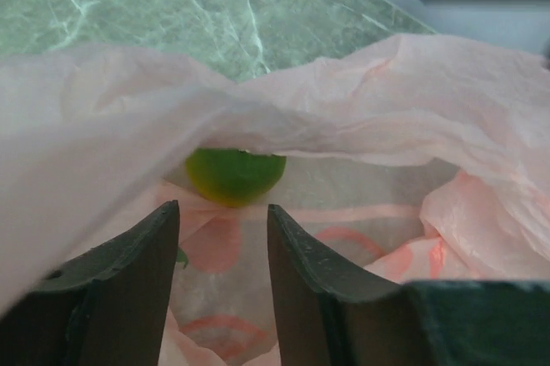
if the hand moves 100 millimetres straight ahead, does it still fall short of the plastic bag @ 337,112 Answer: no
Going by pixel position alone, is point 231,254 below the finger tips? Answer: yes
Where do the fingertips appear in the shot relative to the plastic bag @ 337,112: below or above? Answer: below
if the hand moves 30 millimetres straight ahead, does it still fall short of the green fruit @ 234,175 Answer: yes
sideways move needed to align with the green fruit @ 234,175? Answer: 4 millimetres right
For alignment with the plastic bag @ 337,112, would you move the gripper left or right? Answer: right
